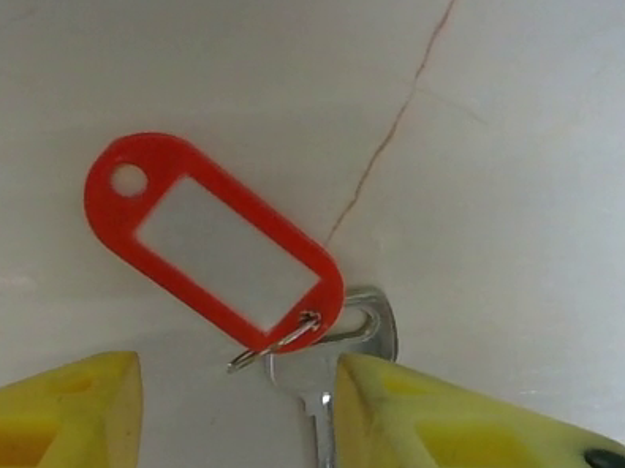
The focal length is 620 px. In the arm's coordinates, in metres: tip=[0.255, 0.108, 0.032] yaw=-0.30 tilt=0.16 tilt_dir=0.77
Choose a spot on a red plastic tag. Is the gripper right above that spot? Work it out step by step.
Red plastic tag: pixel (212, 237)
Going straight down, the gripper lands at: (233, 321)
Error right in the picture ≈ -0.004 m
Error up in the picture ≈ 0.017 m
Picture right, in the arm's axes = (cos(yaw), sin(yaw)) = (cos(-0.30), sin(-0.30)) = (0.955, -0.296)
Picture up, in the arm's axes = (-sin(yaw), cos(yaw)) = (0.296, 0.955)
Move = error right · picture right + error up · picture up = -0.004 · (0.955, -0.296) + 0.017 · (0.296, 0.955) = (0.001, 0.017) m
New position = tip + move = (0.255, 0.108) + (0.001, 0.017) = (0.256, 0.125) m
Distance to move = √(0.001² + 0.017²) = 0.017 m
Lined up (within 0.02 m)? 0.017 < 0.02, so yes
